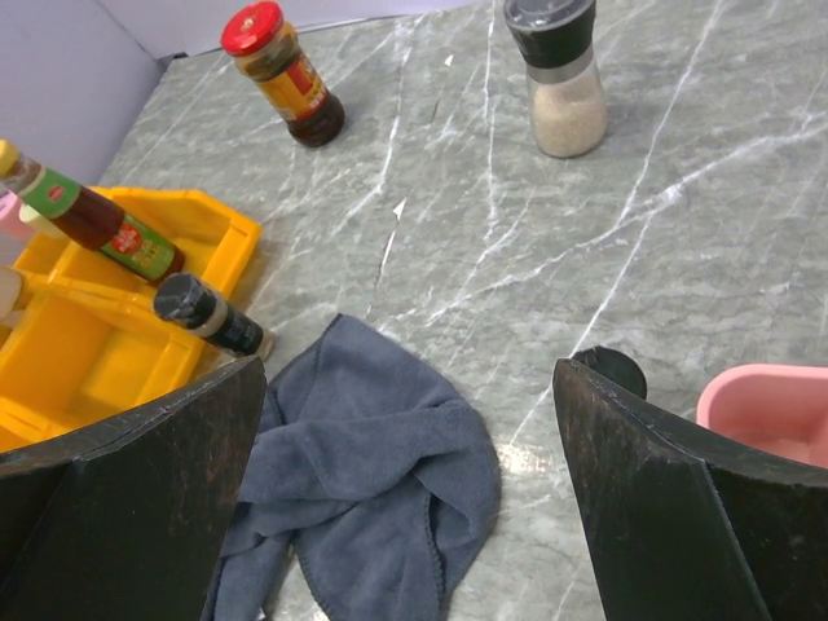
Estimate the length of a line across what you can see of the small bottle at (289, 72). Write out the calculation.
Real size ≈ 5.5 cm
Edges: (262, 91), (308, 60)
Size in pixels = √((308 - 262)² + (91 - 60)²) = 55 px
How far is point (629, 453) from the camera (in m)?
0.09
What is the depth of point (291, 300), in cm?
48.0
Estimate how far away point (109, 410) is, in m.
0.50
